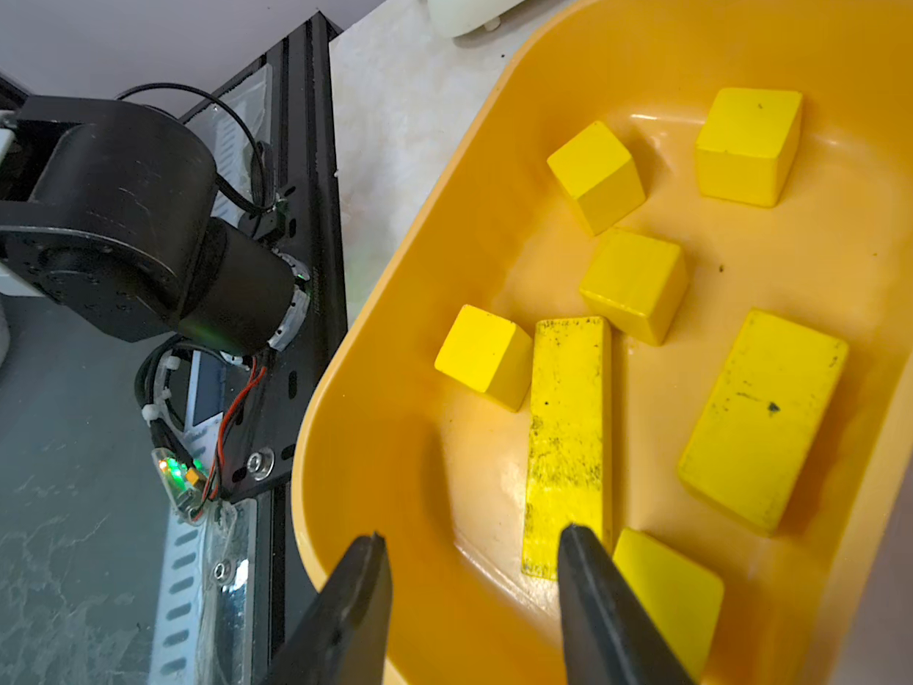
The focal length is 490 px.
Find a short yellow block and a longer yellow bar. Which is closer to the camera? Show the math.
Short yellow block: at (594, 169), depth: about 21.4 cm
Longer yellow bar: at (570, 389), depth: about 19.3 cm
Depths: 19.3 < 21.4
Closer: longer yellow bar
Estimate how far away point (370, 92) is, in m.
0.385
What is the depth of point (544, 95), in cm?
23.0
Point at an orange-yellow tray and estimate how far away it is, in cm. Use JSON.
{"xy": [903, 62], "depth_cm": 15.9}
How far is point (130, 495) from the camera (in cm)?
31.3
